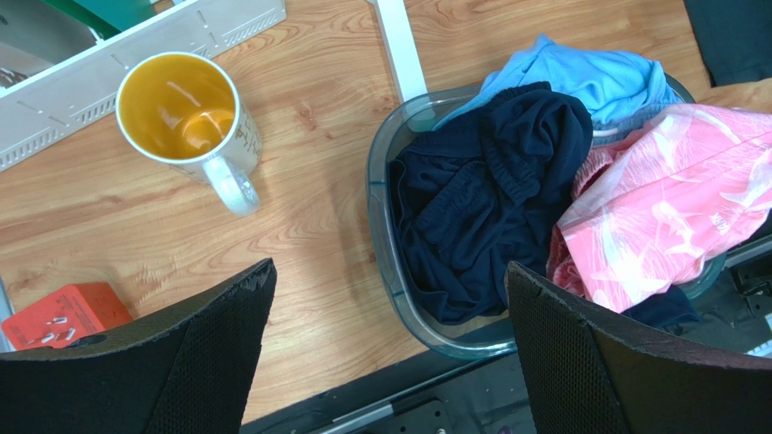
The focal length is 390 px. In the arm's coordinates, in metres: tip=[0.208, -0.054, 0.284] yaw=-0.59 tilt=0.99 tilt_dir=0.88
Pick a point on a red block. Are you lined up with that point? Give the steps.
Red block: pixel (81, 311)
Where the gripper would land if it went straight down: (352, 264)
Offset right in the image ≈ -0.232 m
Offset up in the image ≈ -0.041 m
Image right, in the arm's axes = (cos(yaw), sin(yaw)) = (cos(-0.59), sin(-0.59)) = (0.831, -0.556)
Image up, in the arm's axes = (-sin(yaw), cos(yaw)) = (0.556, 0.831)
Move = offset right * image right + offset up * image up = -0.232 * (0.831, -0.556) + (-0.041) * (0.556, 0.831) = (-0.216, 0.095) m
Target = tip + move = (0.208, -0.054) + (-0.216, 0.095) = (-0.008, 0.041) m
Length of the move = sqrt((-0.216)^2 + 0.095^2) = 0.236 m
Lined up (within 0.02 m)? 0.236 >= 0.02, so no
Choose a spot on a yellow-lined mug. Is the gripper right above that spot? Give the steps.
Yellow-lined mug: pixel (186, 122)
Where the gripper would land if it went straight down: (352, 264)
Offset right in the image ≈ -0.168 m
Offset up in the image ≈ 0.138 m
Image right, in the arm's axes = (cos(yaw), sin(yaw)) = (cos(-0.59), sin(-0.59)) = (0.831, -0.556)
Image up, in the arm's axes = (-sin(yaw), cos(yaw)) = (0.556, 0.831)
Move = offset right * image right + offset up * image up = -0.168 * (0.831, -0.556) + 0.138 * (0.556, 0.831) = (-0.063, 0.208) m
Target = tip + move = (0.208, -0.054) + (-0.063, 0.208) = (0.145, 0.154) m
Length of the move = sqrt((-0.063)^2 + 0.208^2) = 0.217 m
Lined up (within 0.02 m)? 0.217 >= 0.02, so no
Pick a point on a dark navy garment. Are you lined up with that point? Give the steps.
Dark navy garment: pixel (480, 175)
Where the gripper would land if it went straight down: (352, 264)
Offset right in the image ≈ 0.117 m
Offset up in the image ≈ 0.086 m
Image right, in the arm's axes = (cos(yaw), sin(yaw)) = (cos(-0.59), sin(-0.59)) = (0.831, -0.556)
Image up, in the arm's axes = (-sin(yaw), cos(yaw)) = (0.556, 0.831)
Move = offset right * image right + offset up * image up = 0.117 * (0.831, -0.556) + 0.086 * (0.556, 0.831) = (0.145, 0.006) m
Target = tip + move = (0.208, -0.054) + (0.145, 0.006) = (0.353, -0.048) m
Length of the move = sqrt(0.145^2 + 0.006^2) = 0.145 m
Lined up (within 0.02 m)? 0.145 >= 0.02, so no
